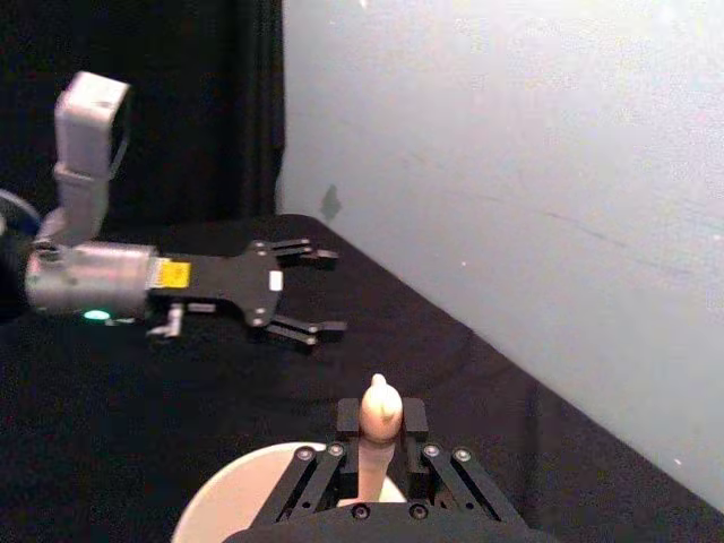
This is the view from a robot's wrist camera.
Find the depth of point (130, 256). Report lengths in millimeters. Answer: I'd say 322 millimeters.
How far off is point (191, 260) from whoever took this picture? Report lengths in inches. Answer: It's roughly 13.8 inches from the lens.
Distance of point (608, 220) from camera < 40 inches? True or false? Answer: True.
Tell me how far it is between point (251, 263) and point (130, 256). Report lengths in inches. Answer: It's about 3.5 inches.
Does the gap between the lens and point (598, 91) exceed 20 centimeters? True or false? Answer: True.
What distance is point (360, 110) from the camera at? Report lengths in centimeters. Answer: Its depth is about 69.3 centimeters.
